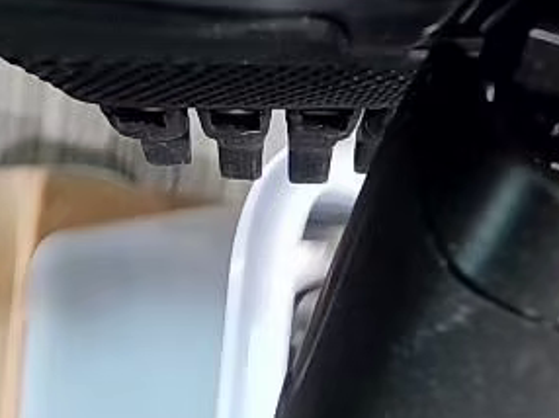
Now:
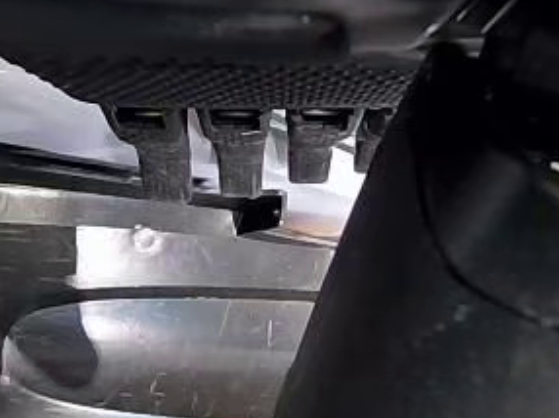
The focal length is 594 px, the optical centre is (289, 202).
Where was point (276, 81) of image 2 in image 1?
on the gripper
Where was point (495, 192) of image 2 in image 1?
on the gripper
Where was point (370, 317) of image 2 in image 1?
on the gripper
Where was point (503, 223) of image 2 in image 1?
on the gripper
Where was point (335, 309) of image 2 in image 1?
on the gripper
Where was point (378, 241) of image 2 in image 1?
on the gripper
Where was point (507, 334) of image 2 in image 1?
on the gripper
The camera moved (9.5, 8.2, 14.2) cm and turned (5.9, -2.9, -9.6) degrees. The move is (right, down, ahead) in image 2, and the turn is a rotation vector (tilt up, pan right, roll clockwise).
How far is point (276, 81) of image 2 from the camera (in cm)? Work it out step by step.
Same point in image 1: it moves with the camera, so can't triangulate
Estimated depth ≈ 8.2 cm
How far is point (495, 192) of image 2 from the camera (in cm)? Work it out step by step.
Same point in image 1: it moves with the camera, so can't triangulate
Estimated depth ≈ 5.9 cm
